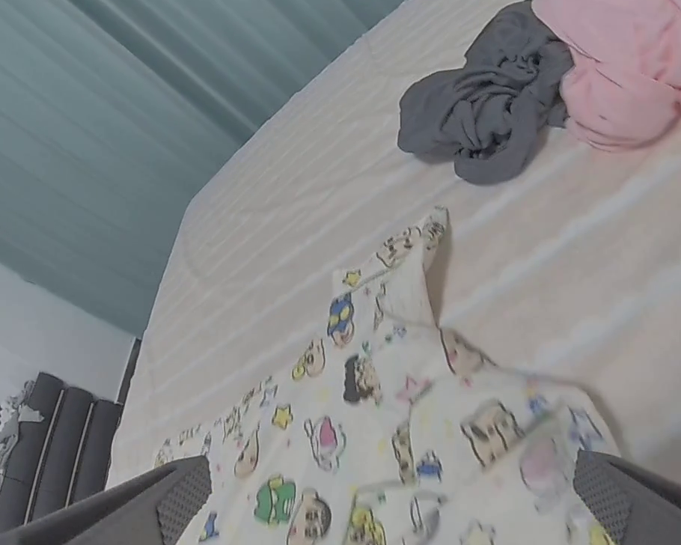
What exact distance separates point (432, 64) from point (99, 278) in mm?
2172

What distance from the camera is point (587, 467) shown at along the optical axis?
0.076 meters

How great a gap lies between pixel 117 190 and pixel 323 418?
179.1 cm

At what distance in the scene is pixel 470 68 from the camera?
33.5cm

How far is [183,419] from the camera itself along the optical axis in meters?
0.555

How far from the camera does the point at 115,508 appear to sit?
60mm

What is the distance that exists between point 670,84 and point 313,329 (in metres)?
0.406

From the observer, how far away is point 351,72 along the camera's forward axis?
35.06 inches

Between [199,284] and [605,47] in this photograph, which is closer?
[605,47]

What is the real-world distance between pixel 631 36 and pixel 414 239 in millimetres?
261

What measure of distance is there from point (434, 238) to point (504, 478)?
211 millimetres

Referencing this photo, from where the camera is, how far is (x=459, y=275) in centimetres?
32.4

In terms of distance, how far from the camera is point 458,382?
24.6cm

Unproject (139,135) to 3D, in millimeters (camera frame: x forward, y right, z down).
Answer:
(1531, -869, -581)

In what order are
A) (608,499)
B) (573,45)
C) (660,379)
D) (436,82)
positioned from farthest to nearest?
1. (436,82)
2. (573,45)
3. (660,379)
4. (608,499)

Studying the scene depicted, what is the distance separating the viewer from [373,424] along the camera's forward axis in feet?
0.987

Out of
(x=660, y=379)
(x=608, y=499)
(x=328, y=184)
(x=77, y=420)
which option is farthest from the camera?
(x=77, y=420)

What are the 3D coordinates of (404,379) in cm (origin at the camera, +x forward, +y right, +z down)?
(27.6, 4.6, 7.9)

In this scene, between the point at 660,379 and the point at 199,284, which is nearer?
the point at 660,379

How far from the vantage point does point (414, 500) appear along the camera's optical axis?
0.239m

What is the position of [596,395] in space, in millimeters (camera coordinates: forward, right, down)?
(195, 150, 74)

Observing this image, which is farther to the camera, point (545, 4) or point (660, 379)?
point (545, 4)

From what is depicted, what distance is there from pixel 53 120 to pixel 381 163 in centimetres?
167.0
